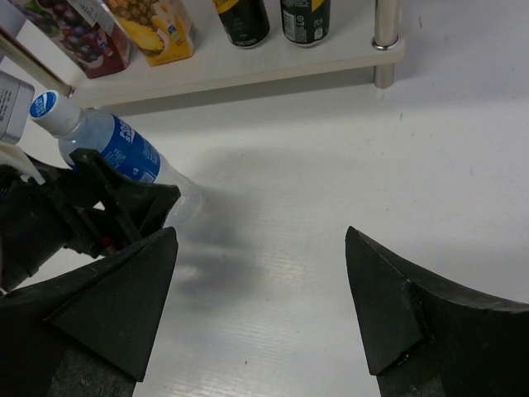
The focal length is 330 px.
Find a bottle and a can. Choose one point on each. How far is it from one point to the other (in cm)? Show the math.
Bottle: pixel (96, 130), depth ≈ 27.5 cm
Can: pixel (306, 16), depth ≈ 35.0 cm
Gap across the image ≈ 23.2 cm
Depth gap = 35.0 - 27.5 = 7.5 cm
Straight-line distance = √(gap across the image² + depth gap²) = √(23.2² + 7.5²) = 24.4 cm
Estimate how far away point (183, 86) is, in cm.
42.9
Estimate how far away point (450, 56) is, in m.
0.410
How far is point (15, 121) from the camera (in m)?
0.208
